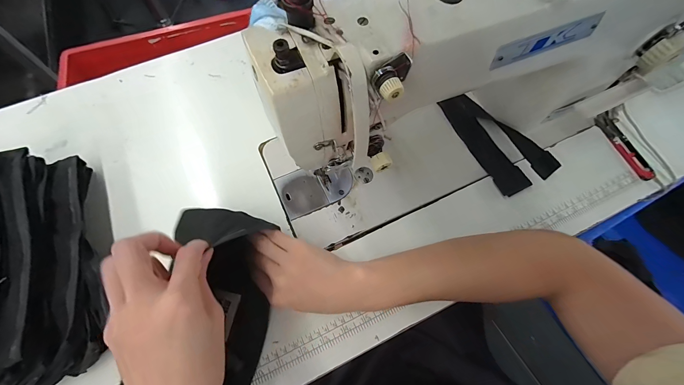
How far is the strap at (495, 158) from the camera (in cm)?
40.0
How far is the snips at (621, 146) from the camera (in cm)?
40.7
